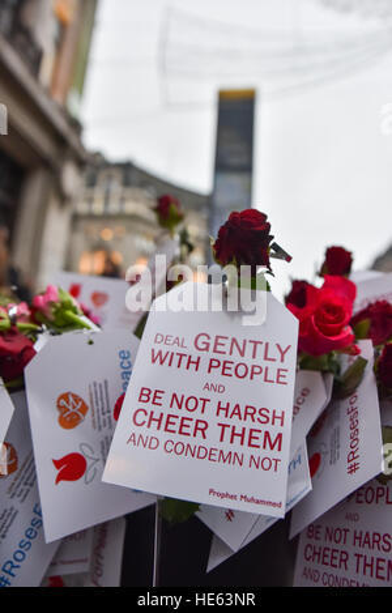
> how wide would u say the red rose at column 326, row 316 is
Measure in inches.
about 2.2 inches
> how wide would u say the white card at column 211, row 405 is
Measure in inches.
about 3.9 inches
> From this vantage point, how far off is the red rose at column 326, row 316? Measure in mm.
about 364 millimeters
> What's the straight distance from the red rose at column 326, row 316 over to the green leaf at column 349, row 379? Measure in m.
about 0.053 meters
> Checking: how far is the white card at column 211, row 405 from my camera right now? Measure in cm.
about 32.5 centimeters
